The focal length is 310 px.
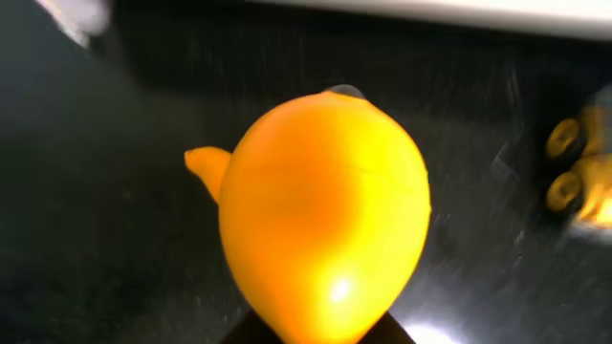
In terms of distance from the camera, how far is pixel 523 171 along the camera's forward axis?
25.8 cm

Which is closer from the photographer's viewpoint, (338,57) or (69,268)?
(69,268)

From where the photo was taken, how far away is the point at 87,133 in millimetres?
272

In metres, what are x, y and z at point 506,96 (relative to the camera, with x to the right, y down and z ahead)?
(0.187, -0.069, 0.277)

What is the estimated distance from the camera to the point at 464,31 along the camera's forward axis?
0.295 m

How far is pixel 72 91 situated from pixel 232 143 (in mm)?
163

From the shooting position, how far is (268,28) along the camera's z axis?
300 mm

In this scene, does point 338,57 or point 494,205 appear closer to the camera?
point 494,205

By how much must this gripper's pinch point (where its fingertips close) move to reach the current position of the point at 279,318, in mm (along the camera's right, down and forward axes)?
(-4, -6, -34)

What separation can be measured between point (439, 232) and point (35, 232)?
1.059 feet

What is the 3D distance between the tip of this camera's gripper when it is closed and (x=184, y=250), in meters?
0.172

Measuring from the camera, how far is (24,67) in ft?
0.963

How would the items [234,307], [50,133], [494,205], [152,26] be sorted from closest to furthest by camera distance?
[234,307] < [494,205] < [50,133] < [152,26]

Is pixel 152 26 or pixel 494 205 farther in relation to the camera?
pixel 152 26

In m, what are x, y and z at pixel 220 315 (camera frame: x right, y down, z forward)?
(-0.058, 0.105, 0.227)

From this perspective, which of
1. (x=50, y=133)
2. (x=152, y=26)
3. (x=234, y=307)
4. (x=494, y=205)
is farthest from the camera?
(x=152, y=26)

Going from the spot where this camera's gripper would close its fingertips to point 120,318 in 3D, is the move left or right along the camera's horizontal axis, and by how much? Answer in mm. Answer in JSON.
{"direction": "left", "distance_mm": 132}

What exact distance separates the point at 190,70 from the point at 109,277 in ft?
0.623

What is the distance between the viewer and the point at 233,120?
27.4 centimetres

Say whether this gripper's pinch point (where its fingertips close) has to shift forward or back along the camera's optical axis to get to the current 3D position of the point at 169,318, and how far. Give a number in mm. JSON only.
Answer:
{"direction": "forward", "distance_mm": 130}

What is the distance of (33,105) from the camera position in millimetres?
281

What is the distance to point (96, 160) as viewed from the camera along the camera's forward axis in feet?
0.868

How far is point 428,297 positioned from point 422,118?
0.148 metres

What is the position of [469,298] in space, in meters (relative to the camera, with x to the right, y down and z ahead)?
(0.128, 0.094, 0.230)

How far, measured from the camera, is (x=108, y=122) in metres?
0.275

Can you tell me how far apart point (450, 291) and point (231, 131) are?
217mm

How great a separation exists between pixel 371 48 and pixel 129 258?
27.8 cm
